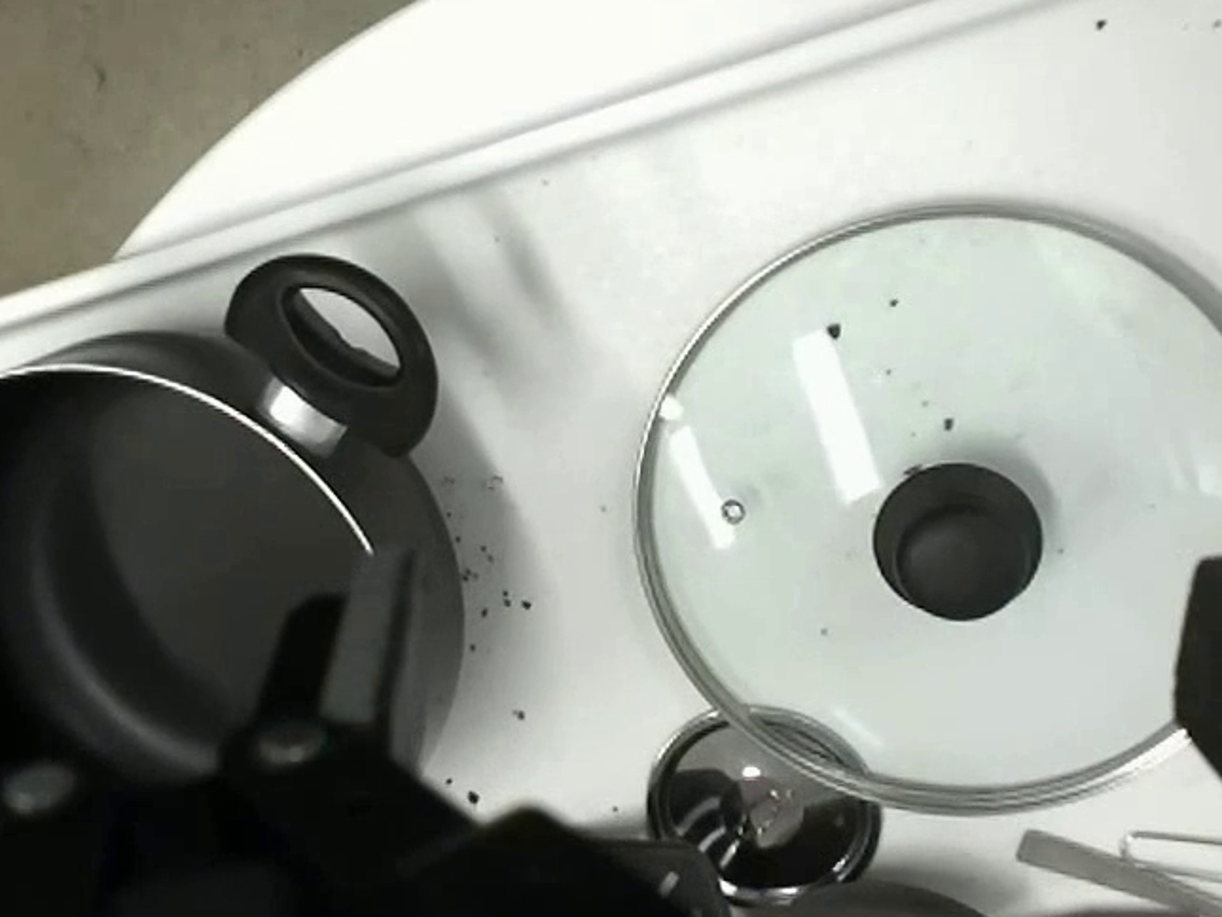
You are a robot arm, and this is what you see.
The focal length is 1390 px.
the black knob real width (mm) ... 58
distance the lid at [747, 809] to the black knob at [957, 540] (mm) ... 177
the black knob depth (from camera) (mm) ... 496
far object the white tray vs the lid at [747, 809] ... lid
